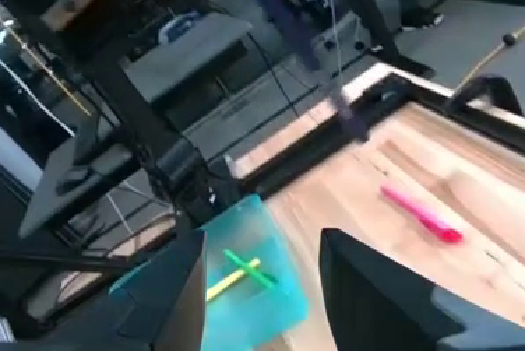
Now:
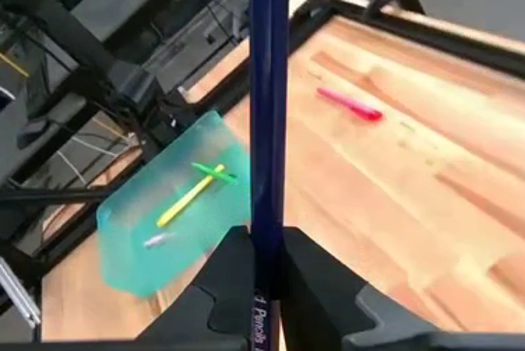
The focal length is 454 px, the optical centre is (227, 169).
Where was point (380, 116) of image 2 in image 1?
[459, 238]
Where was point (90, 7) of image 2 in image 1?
[153, 60]
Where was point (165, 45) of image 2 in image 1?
[229, 100]
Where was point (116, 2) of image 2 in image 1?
[179, 58]
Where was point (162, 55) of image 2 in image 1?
[225, 109]
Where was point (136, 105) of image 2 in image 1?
[168, 181]
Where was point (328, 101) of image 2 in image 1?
[393, 204]
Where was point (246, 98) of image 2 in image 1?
[296, 182]
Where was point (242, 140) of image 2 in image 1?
[285, 233]
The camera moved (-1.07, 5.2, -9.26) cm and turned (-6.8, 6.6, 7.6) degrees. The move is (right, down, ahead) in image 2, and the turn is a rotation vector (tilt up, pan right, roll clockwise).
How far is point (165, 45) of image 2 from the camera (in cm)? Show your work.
Match in image 1: (229, 100)
Lens distortion: small
Without the rotation = (229, 100) rotated by (6.8, -6.6, -7.6) degrees = (163, 47)
Parallax in x = 163 - 165 = -2 px, too small to triangulate
Depth ≈ 368.9 cm
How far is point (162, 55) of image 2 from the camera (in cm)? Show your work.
Match in image 1: (225, 109)
Lens distortion: small
Without the rotation = (225, 109) rotated by (6.8, -6.6, -7.6) degrees = (160, 57)
Parallax in x = 160 - 162 = -2 px, too small to triangulate
Depth ≈ 368.3 cm
